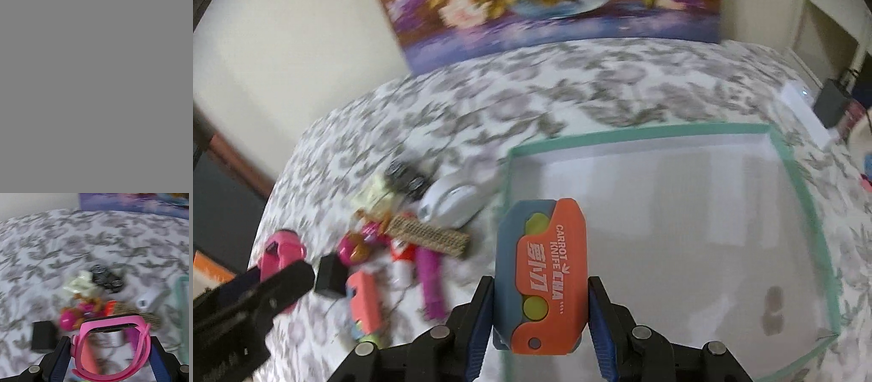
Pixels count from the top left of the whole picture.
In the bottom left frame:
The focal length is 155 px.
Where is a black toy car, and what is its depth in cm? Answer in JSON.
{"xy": [106, 278], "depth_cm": 28.0}
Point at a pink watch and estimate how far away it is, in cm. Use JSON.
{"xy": [112, 348], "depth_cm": 24.5}
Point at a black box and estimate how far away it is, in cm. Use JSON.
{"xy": [43, 336], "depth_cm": 23.1}
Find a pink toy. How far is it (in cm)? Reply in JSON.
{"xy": [71, 318], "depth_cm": 23.5}
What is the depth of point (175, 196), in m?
0.355
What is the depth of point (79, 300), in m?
0.288
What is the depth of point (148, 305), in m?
0.236
